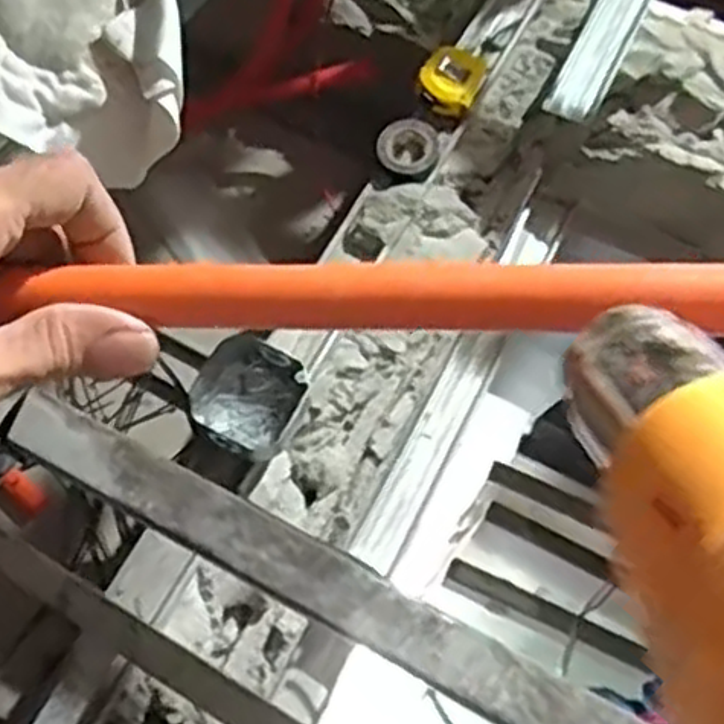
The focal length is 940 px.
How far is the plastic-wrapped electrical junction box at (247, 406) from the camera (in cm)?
78.3
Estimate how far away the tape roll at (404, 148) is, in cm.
89.9
